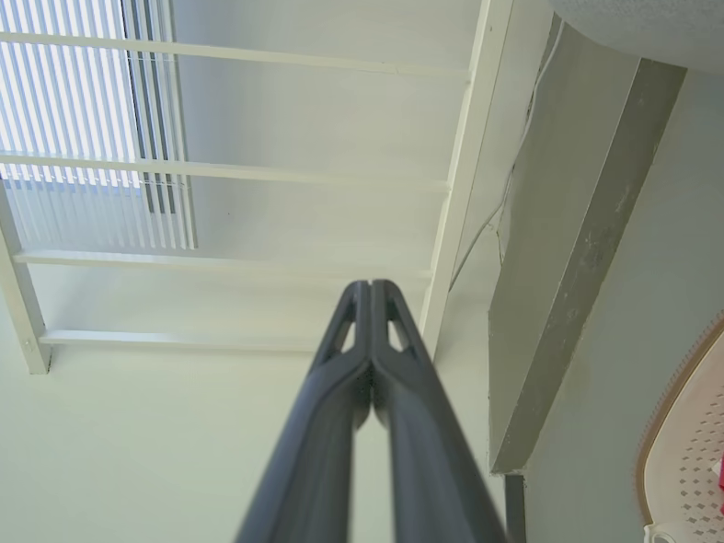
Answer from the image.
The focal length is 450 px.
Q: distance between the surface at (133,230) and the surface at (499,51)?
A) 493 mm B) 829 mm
B)
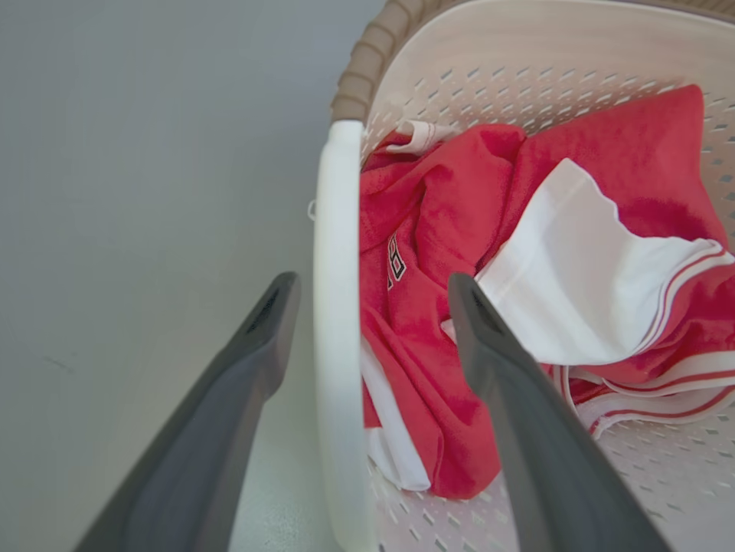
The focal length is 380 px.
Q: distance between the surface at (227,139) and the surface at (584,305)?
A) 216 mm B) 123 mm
A)
